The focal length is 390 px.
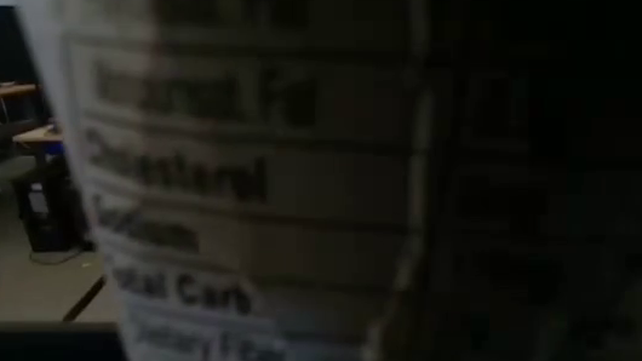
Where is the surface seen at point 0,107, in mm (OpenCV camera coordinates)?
(-2722, -623, 3274)

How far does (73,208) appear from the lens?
269.8 centimetres

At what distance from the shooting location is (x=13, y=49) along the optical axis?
3.83 m

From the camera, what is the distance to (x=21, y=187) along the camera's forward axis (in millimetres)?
2623

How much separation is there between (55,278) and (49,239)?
0.42m

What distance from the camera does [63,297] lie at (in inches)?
89.21

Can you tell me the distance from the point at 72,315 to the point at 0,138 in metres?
1.89

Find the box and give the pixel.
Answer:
(230, 181)

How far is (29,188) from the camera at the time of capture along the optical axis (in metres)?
2.62

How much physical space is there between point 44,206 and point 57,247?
1.052 feet

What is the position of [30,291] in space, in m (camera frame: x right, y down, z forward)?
(-1.749, 0.668, 2.317)

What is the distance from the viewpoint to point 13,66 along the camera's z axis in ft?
12.59

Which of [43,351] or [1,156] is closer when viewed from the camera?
[43,351]

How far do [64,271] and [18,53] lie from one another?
2.65 metres

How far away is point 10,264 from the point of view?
260.6 centimetres

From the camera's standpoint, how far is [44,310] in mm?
2157
